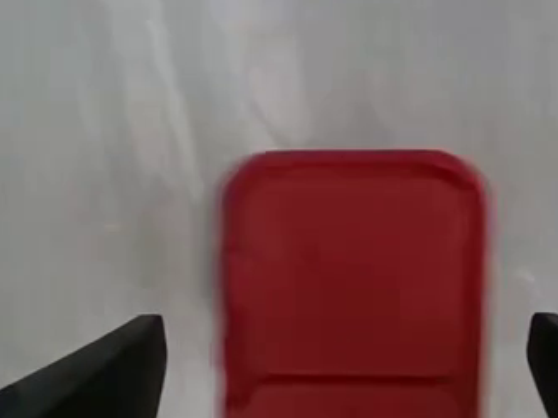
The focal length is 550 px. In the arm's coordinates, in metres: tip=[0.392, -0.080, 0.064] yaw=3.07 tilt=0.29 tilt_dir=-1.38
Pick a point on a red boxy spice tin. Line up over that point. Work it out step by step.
Red boxy spice tin: at (355, 326)
Spot straight below the gripper: (353, 336)
Offset right in the picture ≈ 0.000 m
Offset up in the picture ≈ 0.003 m
Picture right, in the arm's axes = (cos(yaw), sin(yaw)) = (cos(3.07), sin(3.07)) = (-0.997, 0.072)
Picture up, in the arm's axes = (-sin(yaw), cos(yaw)) = (-0.072, -0.997)
Move = offset right × picture right + offset up × picture up = 0.000 × (-0.997, 0.072) + 0.003 × (-0.072, -0.997) = (0.000, -0.003) m
Target = tip + move = (0.392, -0.080) + (0.000, -0.003) = (0.392, -0.083) m
Distance to move = √(0.000² + (-0.003)²) = 0.003 m
Lined up before moving (within 0.02 m)? 0.003 < 0.02, so yes
